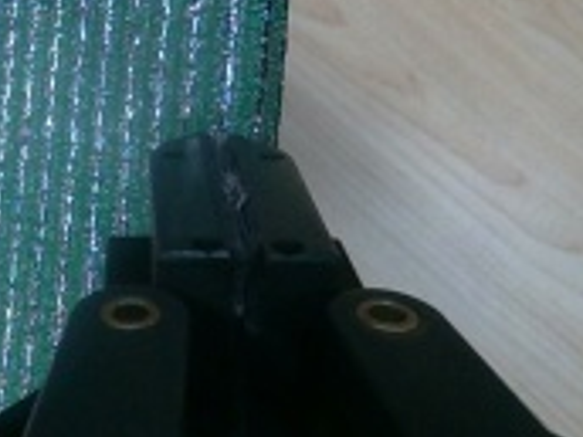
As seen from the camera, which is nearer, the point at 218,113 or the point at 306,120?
the point at 218,113

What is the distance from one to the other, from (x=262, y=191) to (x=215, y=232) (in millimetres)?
11

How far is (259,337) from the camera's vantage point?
0.081 metres

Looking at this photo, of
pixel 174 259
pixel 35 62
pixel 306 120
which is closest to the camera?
pixel 174 259

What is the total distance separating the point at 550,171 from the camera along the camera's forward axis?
0.281m

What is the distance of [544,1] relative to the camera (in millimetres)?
289

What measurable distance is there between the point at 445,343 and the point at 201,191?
35mm

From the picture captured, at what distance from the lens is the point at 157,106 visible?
5.03 inches

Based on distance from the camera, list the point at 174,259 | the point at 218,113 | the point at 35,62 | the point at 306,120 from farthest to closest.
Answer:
the point at 306,120, the point at 35,62, the point at 218,113, the point at 174,259

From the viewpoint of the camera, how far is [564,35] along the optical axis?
0.950 ft

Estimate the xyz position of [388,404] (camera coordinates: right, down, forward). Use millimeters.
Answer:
(7, 15, 64)

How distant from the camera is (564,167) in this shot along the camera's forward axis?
0.929ft

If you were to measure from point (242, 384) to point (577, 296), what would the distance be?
221mm

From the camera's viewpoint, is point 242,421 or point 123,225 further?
point 123,225

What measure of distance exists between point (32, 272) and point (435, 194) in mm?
161

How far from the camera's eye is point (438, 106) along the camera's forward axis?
27.2 centimetres

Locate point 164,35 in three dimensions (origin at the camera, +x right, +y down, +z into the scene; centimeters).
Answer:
(-2.2, -3.2, 12.7)

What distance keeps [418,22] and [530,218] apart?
79mm

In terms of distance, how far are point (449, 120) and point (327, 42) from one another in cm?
5.1

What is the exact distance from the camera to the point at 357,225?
10.17 inches

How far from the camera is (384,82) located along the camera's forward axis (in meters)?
0.267

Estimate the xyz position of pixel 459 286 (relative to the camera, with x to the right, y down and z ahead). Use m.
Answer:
(0.054, 0.022, 0.266)
